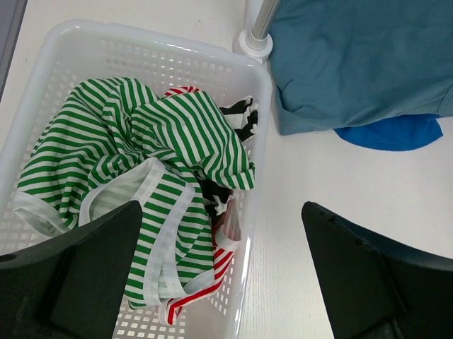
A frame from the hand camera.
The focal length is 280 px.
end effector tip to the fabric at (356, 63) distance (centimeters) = 34
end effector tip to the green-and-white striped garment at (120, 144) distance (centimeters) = 16
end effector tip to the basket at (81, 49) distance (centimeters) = 30
